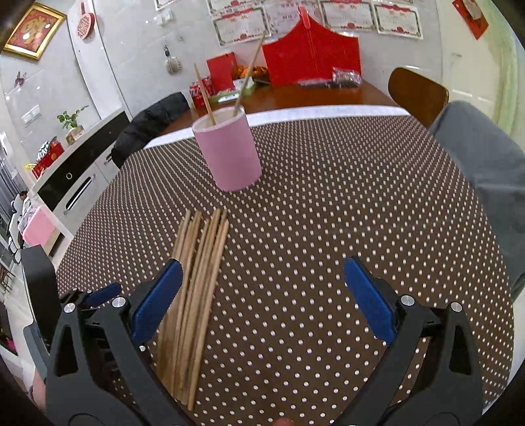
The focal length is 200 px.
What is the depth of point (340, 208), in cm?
24.3
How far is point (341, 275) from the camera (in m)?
0.183
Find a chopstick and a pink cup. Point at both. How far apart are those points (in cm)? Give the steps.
Chopstick: pixel (208, 108), depth ≈ 29.0 cm
Pink cup: pixel (226, 145), depth ≈ 26.1 cm
Offset in the image plane ≈ 8.3 cm
Depth offset = 29.0 - 26.1 = 2.9 cm
Straight-line distance = √(offset in the image plane² + depth offset²) = √(8.3² + 2.9²) = 8.8 cm
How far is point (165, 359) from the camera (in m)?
0.145
